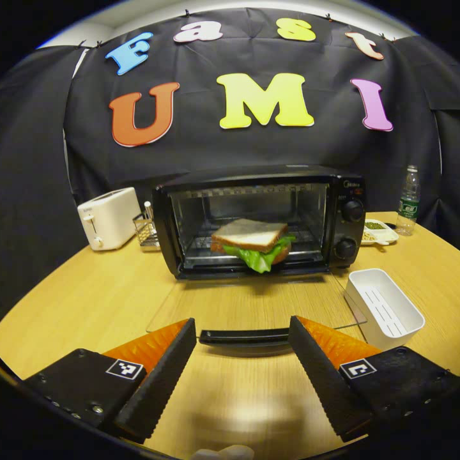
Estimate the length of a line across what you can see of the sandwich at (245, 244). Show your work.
Physical size ≈ 13.9 cm
Edge pixels: (211, 241), (289, 250)
Size in pixels = sqrt((289 - 211)^2 + (250 - 241)^2) = 79 px
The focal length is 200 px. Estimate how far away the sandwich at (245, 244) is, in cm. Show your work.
Distance = focal length * physical size / size in pixels = 200 * 13.9 / 79 = 35.2 cm
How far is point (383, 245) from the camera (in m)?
0.430
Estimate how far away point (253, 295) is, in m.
0.329
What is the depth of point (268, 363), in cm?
20.4
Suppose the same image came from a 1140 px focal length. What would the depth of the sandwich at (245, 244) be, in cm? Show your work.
Distance = focal length * physical size / size in pixels = 1140 * 13.9 / 79 = 200.6 cm
